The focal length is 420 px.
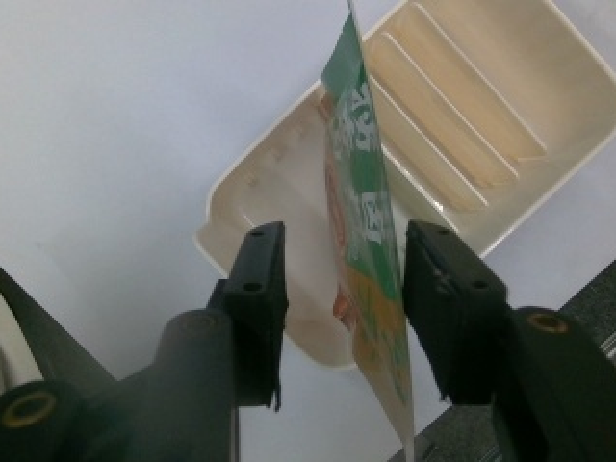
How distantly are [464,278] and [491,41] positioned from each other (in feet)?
0.823

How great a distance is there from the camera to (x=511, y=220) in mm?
237

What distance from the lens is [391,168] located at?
30.9 cm

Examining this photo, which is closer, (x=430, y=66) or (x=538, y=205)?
(x=538, y=205)

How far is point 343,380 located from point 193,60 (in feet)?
0.914

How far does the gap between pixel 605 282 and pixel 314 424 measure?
3.283ft

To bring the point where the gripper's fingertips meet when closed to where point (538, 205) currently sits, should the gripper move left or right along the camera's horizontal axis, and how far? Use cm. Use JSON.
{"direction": "right", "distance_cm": 11.9}

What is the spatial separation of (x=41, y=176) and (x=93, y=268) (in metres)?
0.084

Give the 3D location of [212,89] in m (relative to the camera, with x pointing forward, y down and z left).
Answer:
(0.320, -0.109, 0.073)

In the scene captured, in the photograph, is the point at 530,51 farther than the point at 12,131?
No

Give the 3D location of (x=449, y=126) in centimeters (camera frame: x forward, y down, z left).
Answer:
(28.9, -7.3, -9.8)

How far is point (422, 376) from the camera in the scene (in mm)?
339

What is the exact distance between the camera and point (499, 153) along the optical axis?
0.285 metres

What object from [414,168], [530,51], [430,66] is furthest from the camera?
[414,168]

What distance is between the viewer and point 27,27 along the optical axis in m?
0.322

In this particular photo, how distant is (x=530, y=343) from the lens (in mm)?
64

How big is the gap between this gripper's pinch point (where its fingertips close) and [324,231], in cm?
21.3

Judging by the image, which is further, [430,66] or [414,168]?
[414,168]

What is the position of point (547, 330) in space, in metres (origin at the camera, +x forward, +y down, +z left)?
(0.067, 0.016, -0.038)

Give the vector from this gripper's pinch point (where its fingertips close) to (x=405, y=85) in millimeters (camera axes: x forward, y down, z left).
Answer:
(174, -106, -57)

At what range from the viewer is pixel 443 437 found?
3.402ft

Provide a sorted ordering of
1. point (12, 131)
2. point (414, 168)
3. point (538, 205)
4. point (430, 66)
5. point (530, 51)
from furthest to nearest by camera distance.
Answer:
point (12, 131), point (414, 168), point (430, 66), point (530, 51), point (538, 205)

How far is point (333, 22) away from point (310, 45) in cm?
2.4

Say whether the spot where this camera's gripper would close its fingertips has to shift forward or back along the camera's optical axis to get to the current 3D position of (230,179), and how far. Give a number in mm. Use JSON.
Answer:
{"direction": "forward", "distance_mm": 173}

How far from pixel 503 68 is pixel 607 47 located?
10.2 centimetres

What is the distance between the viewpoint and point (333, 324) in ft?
1.081

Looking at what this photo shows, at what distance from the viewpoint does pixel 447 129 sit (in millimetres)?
291
